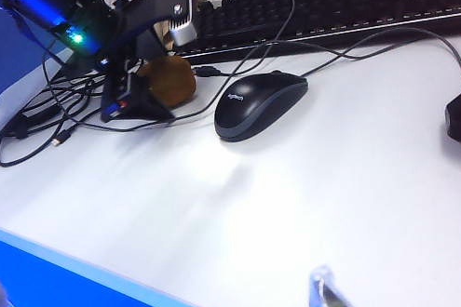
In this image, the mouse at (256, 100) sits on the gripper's right.
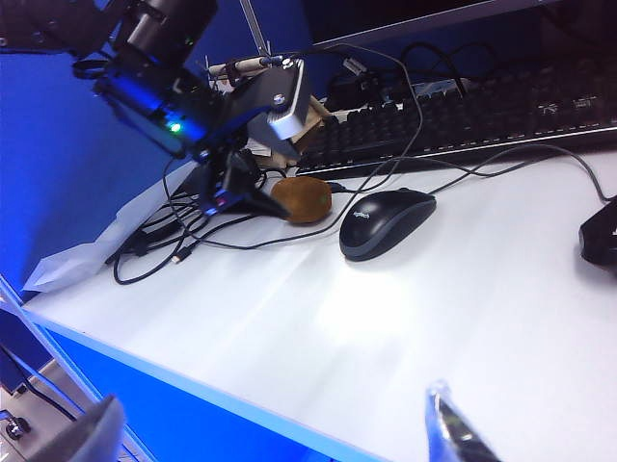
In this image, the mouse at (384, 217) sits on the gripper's right.
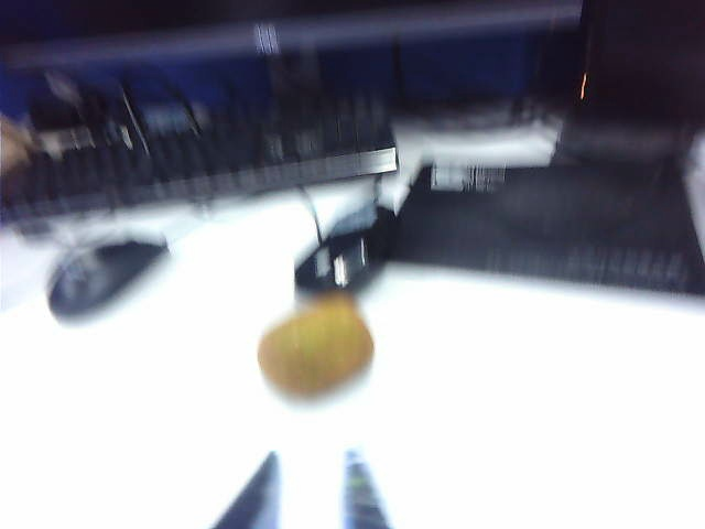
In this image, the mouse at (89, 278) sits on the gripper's left.
